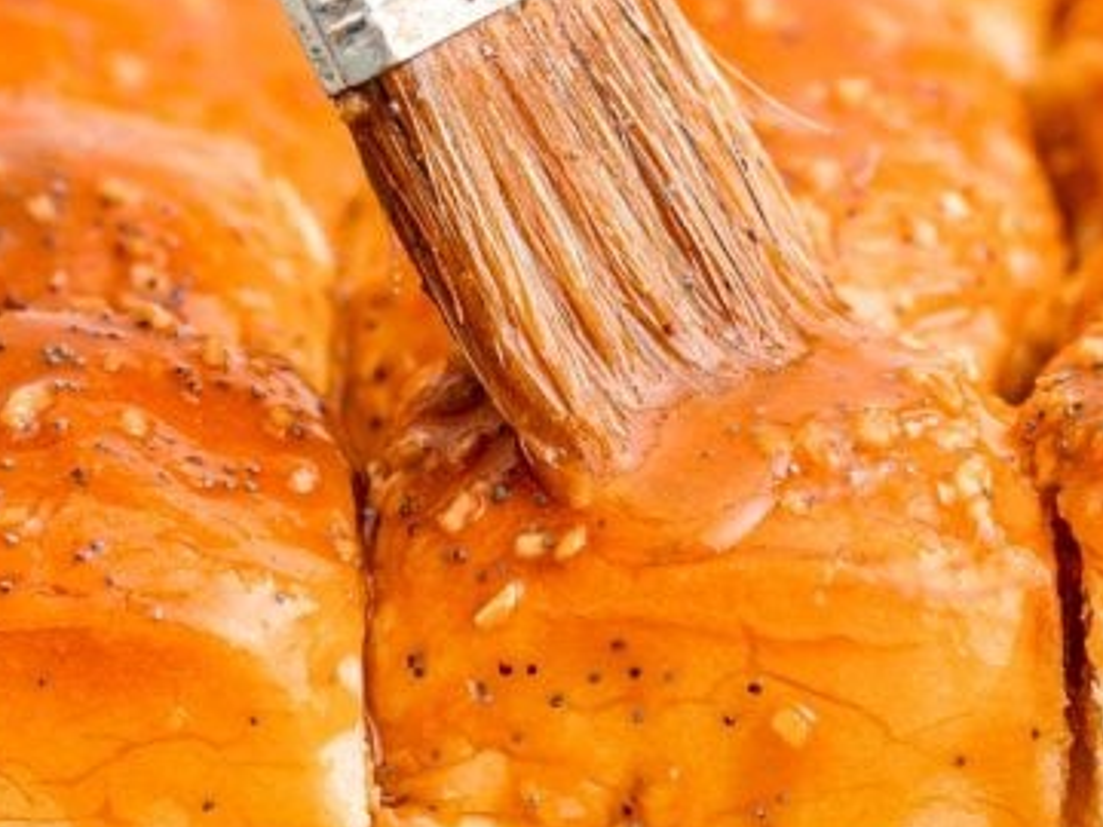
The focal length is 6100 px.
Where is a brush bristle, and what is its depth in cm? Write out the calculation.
Pixel: (592, 209)
Endpoints: (488, 16), (681, 396)
Size in the image = √((681 − 488)² + (396 − 16)²) = 426 px
Physical size ≈ 3.6 cm
Depth = focal length × physical size / size in the image = 6100 × 3.6 / 426 = 51.5 cm
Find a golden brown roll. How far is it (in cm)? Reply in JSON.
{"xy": [7, 595], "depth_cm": 50.6}
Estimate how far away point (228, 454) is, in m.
0.529
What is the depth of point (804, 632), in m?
0.509
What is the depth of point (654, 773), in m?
0.512
